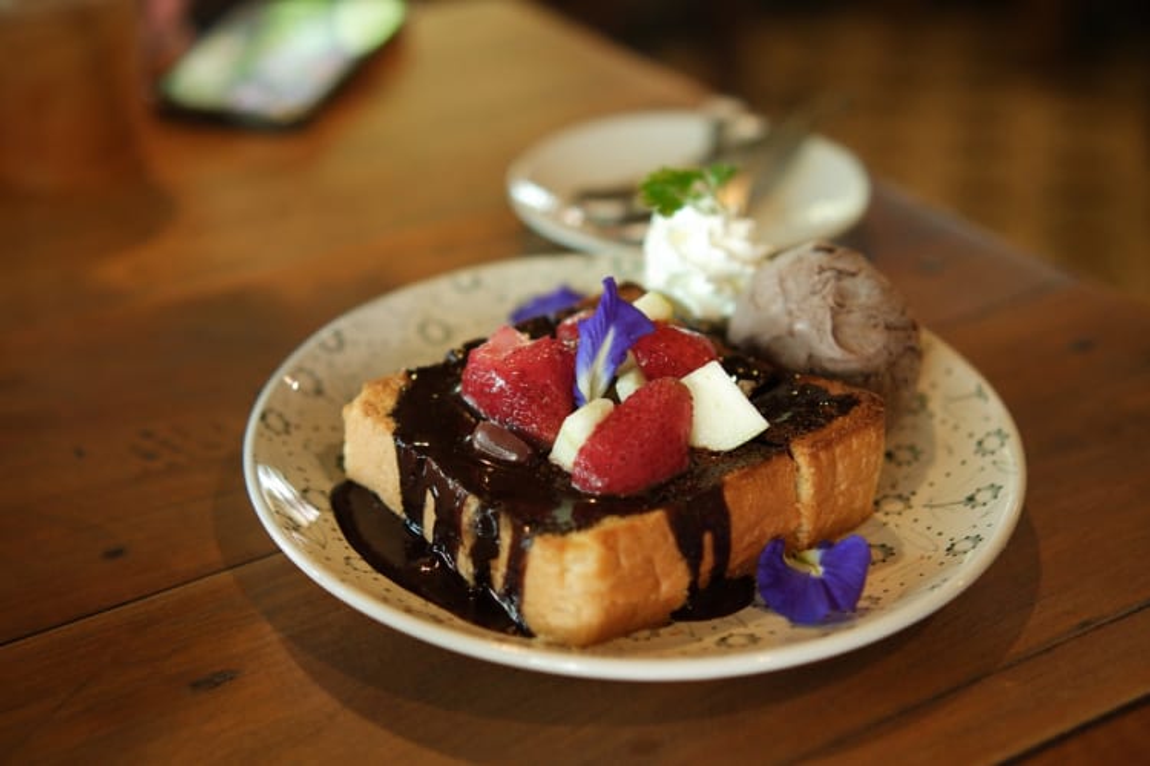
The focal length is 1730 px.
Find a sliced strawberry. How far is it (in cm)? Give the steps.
Pixel: (637, 441)
Edge pixels: (581, 491), (690, 394)
Size in pixels = sqrt((690 - 581)**2 + (491 - 394)**2) = 146 px
Real size ~ 4.0 cm
Distance from the camera = focal length * real size / size in pixels = 1730 * 4.0 / 146 = 47.4 cm
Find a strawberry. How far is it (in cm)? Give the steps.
Pixel: (522, 383)
Edge pixels: (473, 350), (566, 415)
Size in pixels = sqrt((566 - 473)**2 + (415 - 350)**2) = 113 px
Real size ~ 3.4 cm
Distance from the camera = focal length * real size / size in pixels = 1730 * 3.4 / 113 = 52.1 cm
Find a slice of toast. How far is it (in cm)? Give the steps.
Pixel: (615, 535)
Edge pixels: (353, 480), (873, 494)
Size in pixels = sqrt((873 - 353)**2 + (494 - 480)**2) = 520 px
Real size ~ 14.6 cm
Distance from the camera = focal length * real size / size in pixels = 1730 * 14.6 / 520 = 48.6 cm
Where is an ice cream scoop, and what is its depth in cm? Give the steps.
Pixel: (831, 320)
Edge pixels: (750, 282), (920, 363)
Size in pixels = sqrt((920 - 750)**2 + (363 - 282)**2) = 188 px
Real size ~ 6.1 cm
Distance from the camera = focal length * real size / size in pixels = 1730 * 6.1 / 188 = 56.1 cm
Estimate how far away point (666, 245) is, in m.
0.59
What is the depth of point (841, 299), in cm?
55.4
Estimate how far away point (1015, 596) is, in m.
0.49
